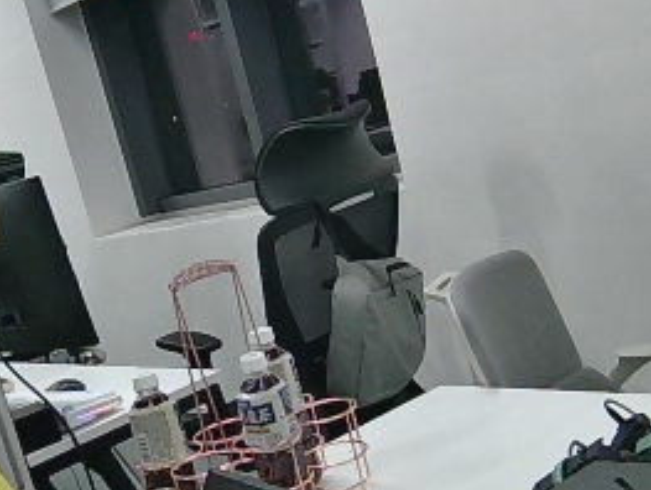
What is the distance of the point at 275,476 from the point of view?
1315mm

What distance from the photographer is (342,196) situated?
8.808 ft

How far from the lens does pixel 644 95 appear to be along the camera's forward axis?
9.149 ft

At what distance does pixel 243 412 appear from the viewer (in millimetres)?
1308

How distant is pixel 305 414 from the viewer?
1.397 meters

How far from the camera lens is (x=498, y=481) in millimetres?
1322

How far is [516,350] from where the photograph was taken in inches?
73.28

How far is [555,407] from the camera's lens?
60.32 inches

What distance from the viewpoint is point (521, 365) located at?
6.062ft
